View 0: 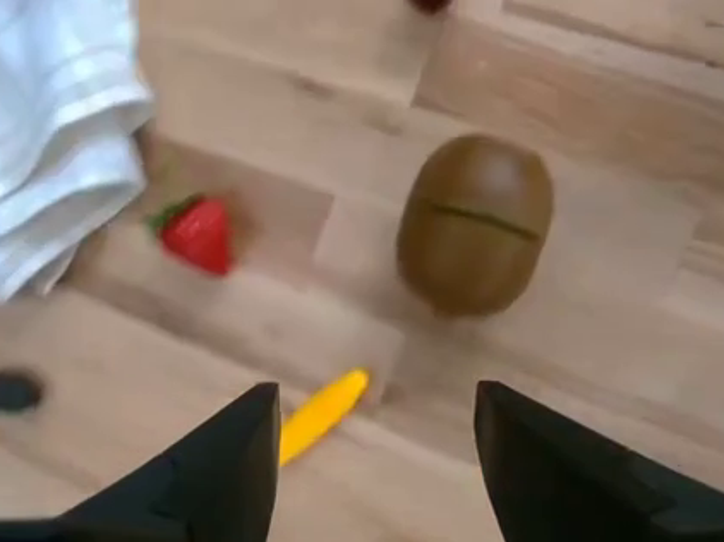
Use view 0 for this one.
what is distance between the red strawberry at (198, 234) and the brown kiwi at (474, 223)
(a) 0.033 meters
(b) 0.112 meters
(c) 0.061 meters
b
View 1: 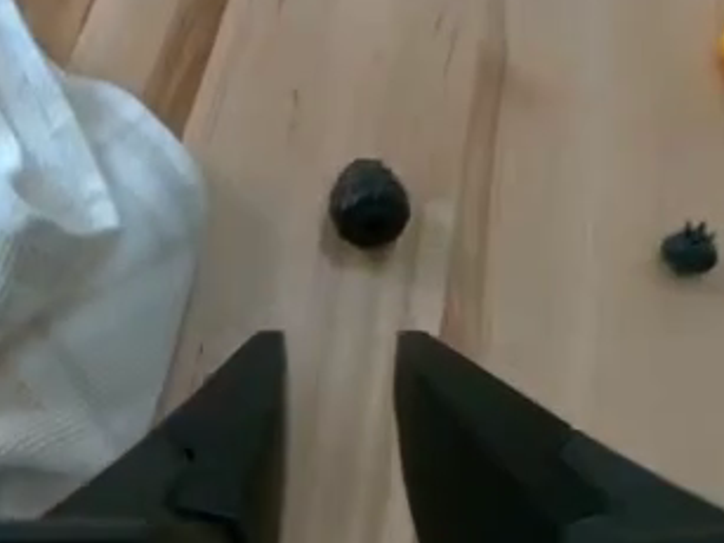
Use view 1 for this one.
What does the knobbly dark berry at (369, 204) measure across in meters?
0.023 meters
